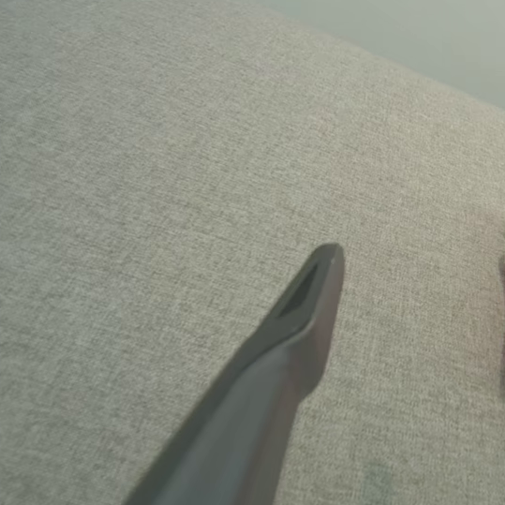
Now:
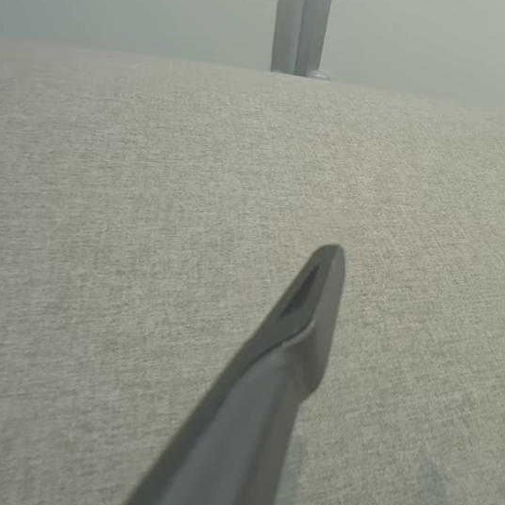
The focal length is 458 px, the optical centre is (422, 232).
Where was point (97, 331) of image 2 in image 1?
[494, 261]
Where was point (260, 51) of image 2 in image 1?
[501, 101]
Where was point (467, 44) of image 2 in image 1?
out of view
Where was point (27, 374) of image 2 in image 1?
[464, 270]
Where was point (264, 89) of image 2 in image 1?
out of view
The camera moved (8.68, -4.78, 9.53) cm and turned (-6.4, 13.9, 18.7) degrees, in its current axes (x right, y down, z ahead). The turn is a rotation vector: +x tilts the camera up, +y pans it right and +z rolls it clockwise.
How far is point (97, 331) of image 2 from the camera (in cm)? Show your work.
Same point in image 1: (494, 261)
Lens distortion: too large to triangulate
Depth by eye ≈ 14.9 cm
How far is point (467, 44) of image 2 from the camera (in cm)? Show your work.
Same point in image 1: out of view, so can't triangulate
Depth by eye ≈ 72.2 cm
